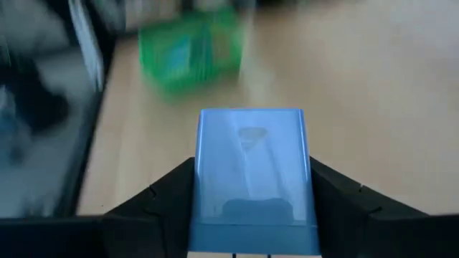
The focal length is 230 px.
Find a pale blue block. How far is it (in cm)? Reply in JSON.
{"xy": [250, 172], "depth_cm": 8.4}
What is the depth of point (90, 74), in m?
0.382
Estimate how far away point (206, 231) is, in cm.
7.8
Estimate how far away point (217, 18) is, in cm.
34.2
